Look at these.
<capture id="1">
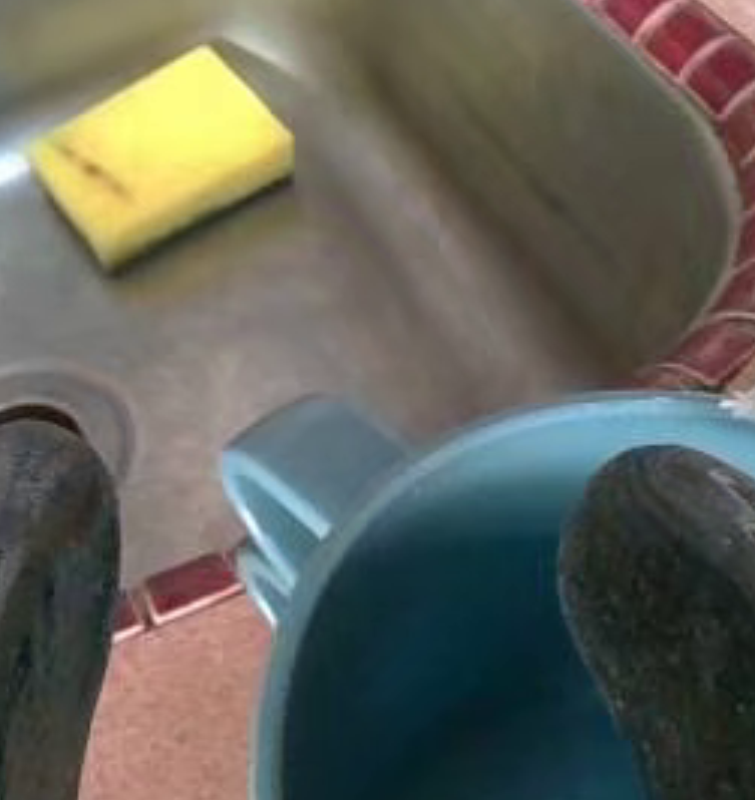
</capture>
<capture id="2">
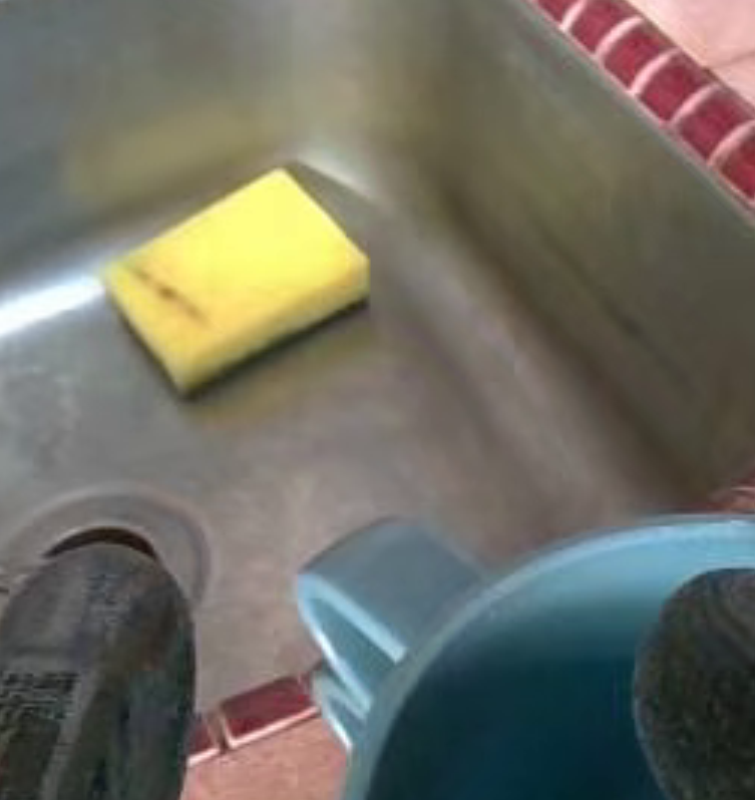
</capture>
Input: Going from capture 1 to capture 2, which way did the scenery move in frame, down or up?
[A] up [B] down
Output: [B] down
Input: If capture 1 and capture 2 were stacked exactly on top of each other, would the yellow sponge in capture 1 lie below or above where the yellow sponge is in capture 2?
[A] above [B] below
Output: [A] above
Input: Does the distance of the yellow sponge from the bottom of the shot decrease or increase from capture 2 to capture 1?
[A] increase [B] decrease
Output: [A] increase
